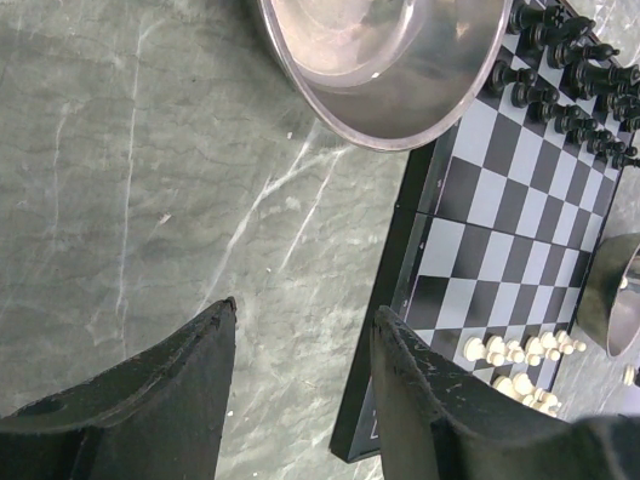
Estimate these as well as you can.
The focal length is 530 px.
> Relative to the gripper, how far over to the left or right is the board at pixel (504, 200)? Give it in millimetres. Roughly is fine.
Right: 116 millimeters.
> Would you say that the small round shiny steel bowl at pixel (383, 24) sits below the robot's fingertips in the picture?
No.
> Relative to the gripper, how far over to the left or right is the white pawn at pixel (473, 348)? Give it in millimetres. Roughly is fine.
Right: 103 millimeters.
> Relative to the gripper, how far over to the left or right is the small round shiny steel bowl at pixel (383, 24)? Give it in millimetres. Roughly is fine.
Right: 31 millimeters.
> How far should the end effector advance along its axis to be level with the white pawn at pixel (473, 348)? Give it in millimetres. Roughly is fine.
About 87 millimeters.
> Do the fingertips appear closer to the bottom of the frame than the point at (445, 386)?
No.
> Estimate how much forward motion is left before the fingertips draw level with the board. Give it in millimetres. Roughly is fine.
About 147 millimeters.
